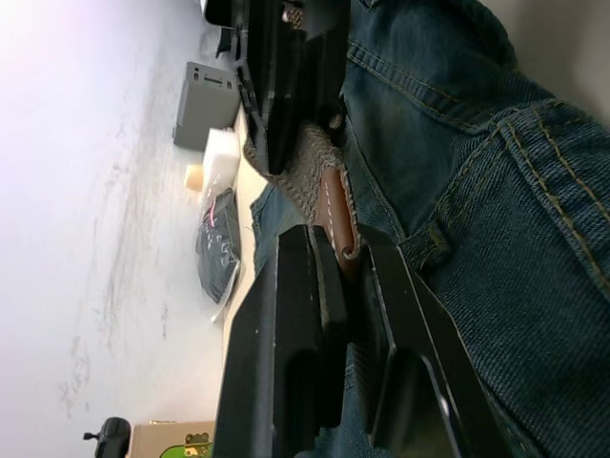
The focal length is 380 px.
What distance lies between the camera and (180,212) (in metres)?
0.757

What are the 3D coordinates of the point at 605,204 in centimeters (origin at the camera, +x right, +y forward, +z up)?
(8.3, 10.1, 0.6)

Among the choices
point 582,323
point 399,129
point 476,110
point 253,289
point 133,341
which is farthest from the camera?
point 133,341

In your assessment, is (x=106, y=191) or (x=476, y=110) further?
(x=106, y=191)

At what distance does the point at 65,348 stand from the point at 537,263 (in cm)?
66.0

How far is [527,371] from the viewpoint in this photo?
11.5 cm

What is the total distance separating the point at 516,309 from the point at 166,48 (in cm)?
109.0

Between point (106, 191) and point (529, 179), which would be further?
point (106, 191)

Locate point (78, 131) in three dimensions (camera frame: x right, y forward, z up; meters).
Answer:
(-0.468, 0.790, 0.204)

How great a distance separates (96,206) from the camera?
2.353 ft

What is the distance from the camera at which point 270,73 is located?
142mm

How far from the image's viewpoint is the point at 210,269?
62.2 centimetres

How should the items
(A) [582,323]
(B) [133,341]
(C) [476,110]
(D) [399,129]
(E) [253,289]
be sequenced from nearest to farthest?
1. (E) [253,289]
2. (A) [582,323]
3. (C) [476,110]
4. (D) [399,129]
5. (B) [133,341]

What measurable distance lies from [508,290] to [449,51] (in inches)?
4.68

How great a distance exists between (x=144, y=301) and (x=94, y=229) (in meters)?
0.170

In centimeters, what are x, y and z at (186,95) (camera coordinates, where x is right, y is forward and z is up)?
(-22.6, 73.9, 25.9)

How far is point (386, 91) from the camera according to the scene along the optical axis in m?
0.232

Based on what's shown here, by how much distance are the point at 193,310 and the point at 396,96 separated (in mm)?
552

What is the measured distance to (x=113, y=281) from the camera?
653mm

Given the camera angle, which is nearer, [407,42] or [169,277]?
[407,42]

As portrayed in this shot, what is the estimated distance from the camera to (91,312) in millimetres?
616

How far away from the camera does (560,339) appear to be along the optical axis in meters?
0.107

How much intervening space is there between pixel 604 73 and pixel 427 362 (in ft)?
0.359
